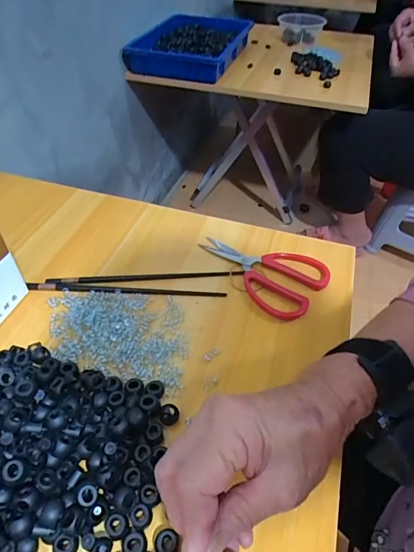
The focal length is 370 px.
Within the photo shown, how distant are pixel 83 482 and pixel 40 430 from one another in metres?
0.05

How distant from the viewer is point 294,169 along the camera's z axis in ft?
4.92

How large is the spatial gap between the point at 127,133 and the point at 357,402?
3.265ft

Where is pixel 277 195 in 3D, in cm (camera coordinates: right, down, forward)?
(25.2, -28.6, 132.9)

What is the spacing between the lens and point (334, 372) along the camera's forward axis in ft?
0.87

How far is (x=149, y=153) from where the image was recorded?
123.8cm

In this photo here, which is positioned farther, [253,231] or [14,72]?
[14,72]

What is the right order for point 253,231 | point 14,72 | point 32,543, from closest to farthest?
point 32,543, point 253,231, point 14,72

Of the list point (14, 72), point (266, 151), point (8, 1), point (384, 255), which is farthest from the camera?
point (266, 151)

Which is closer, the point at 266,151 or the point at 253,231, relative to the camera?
the point at 253,231

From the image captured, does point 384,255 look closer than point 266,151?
Yes

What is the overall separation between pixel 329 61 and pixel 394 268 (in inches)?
25.24

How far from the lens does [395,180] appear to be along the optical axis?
1.03 m

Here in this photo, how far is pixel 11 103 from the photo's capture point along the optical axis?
664 millimetres

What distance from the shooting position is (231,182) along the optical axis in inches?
60.57

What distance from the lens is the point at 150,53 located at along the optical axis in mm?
886

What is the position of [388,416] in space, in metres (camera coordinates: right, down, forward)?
(0.129, 0.100, 0.267)

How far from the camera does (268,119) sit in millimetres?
1240

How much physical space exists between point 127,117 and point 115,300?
0.77 metres

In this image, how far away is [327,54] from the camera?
1030 mm

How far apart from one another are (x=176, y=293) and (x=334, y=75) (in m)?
0.83

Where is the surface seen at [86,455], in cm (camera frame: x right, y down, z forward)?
(-9.6, 14.2, 29.5)

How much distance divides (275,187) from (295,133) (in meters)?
0.19
